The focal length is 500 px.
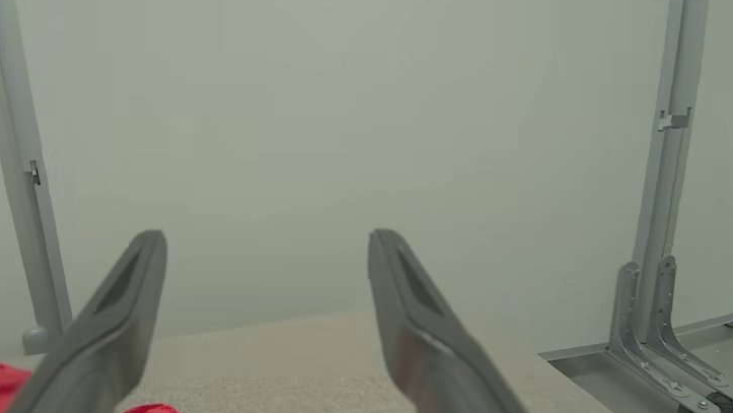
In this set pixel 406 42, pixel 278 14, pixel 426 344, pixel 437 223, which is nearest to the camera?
pixel 426 344

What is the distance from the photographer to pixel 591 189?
905 millimetres

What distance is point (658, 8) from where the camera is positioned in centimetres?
85.5

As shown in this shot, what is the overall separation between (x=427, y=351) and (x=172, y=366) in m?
0.383

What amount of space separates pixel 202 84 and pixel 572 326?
2.492ft

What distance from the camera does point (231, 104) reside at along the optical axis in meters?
0.682

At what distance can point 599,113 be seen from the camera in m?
0.871

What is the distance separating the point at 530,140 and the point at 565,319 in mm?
335

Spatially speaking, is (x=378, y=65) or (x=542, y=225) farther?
(x=542, y=225)

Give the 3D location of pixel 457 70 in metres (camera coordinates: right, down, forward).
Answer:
(0.130, -0.201, 0.776)

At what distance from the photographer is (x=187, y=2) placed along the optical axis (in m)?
0.629

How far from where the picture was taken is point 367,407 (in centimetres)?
37.3

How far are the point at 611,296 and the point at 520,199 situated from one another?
274 millimetres

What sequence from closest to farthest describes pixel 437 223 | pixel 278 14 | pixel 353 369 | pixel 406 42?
pixel 353 369, pixel 278 14, pixel 406 42, pixel 437 223

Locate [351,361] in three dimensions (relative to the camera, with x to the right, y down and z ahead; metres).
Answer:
(-0.014, 0.131, 0.434)

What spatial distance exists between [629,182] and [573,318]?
0.820 feet

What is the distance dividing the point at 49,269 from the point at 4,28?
1.113ft

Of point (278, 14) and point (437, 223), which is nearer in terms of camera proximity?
point (278, 14)

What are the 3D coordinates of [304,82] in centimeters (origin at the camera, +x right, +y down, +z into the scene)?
(-8.8, -17.7, 70.8)

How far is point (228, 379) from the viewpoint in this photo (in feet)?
1.292

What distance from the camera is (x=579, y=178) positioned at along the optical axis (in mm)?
892

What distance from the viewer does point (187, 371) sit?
0.398 metres

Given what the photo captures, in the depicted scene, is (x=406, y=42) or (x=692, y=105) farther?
(x=692, y=105)
